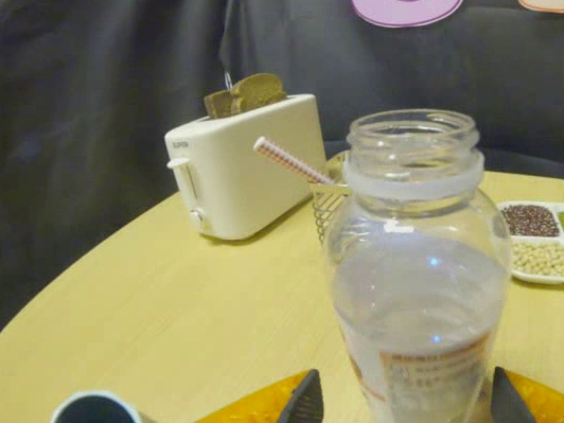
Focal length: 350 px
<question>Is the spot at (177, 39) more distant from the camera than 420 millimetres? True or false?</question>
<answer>true</answer>
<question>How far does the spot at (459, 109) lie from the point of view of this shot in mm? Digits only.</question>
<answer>645</answer>
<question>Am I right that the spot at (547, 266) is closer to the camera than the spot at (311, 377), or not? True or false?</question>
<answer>false</answer>
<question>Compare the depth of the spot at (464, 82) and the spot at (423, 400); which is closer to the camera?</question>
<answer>spot at (423, 400)</answer>
